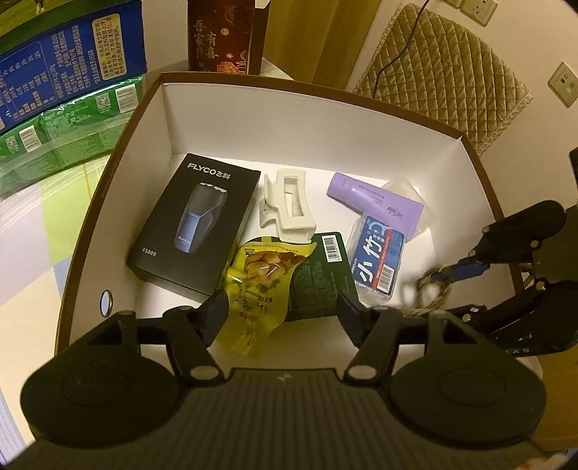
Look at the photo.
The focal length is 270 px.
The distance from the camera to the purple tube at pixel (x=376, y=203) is 279 mm.
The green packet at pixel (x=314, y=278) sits 226 mm from the camera.
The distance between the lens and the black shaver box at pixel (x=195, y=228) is 215 mm.
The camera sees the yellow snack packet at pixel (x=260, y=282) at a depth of 209 mm.
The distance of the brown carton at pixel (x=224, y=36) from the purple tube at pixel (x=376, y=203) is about 299 mm.
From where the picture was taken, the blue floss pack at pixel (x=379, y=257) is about 252 mm away.
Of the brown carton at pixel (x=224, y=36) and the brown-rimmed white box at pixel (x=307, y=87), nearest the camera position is the brown-rimmed white box.
